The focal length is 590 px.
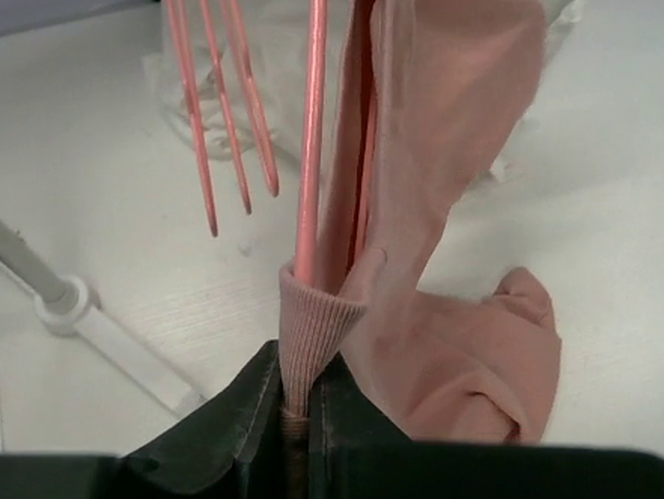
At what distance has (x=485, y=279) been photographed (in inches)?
24.31

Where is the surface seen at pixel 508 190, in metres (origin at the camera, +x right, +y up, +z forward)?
(0.194, 0.064, 0.660)

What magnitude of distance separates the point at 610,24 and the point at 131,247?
638 mm

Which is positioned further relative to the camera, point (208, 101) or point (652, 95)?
point (652, 95)

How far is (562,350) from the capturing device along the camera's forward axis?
587mm

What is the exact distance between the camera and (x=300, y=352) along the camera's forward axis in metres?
0.11

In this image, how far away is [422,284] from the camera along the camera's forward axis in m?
0.61

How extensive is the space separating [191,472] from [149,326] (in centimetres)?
55.8

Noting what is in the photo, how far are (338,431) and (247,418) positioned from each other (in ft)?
0.06

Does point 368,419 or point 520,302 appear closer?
point 368,419

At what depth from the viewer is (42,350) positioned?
0.59m

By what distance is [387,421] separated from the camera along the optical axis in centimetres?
9.3

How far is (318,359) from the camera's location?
4.50 inches

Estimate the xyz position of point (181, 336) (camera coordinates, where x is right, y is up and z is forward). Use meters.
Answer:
(-0.153, -0.089, 0.592)

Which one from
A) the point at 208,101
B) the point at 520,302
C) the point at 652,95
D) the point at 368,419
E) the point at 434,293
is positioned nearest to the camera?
the point at 368,419

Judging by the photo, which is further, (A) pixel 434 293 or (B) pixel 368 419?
(A) pixel 434 293

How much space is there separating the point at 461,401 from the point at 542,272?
21.8cm

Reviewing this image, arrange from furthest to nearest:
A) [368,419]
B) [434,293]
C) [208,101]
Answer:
1. [208,101]
2. [434,293]
3. [368,419]

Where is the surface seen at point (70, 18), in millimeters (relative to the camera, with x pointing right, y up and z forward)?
(-337, 296, 763)

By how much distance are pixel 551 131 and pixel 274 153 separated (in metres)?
0.32

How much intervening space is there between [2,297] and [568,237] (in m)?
0.61

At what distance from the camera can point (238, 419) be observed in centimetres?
9.3

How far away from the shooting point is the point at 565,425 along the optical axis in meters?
0.56
